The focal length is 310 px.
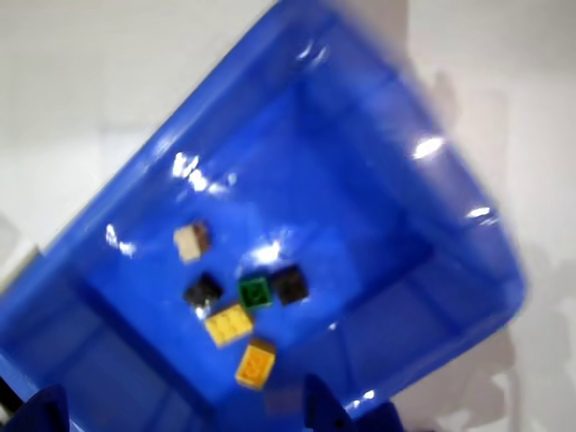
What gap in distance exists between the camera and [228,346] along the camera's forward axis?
0.617 ft

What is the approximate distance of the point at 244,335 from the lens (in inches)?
7.28

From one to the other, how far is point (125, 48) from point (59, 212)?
9.9cm

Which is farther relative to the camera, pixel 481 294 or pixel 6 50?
pixel 6 50

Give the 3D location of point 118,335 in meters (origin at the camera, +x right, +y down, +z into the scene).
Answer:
(-0.098, 0.067, 0.184)

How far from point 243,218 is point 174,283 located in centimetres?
5.7

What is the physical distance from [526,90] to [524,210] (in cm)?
5.9

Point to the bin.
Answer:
(469,270)

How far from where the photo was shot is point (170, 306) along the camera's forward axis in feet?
0.605

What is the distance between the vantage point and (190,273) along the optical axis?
7.00 inches

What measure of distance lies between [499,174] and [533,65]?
0.052 meters

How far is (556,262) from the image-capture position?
16.8cm

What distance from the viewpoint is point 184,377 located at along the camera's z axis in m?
0.196

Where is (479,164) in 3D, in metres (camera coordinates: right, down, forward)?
(0.097, -0.028, 0.158)

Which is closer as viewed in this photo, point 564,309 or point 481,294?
point 481,294

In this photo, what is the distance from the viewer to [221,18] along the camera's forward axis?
0.487 ft

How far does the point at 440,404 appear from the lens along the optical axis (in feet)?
0.635
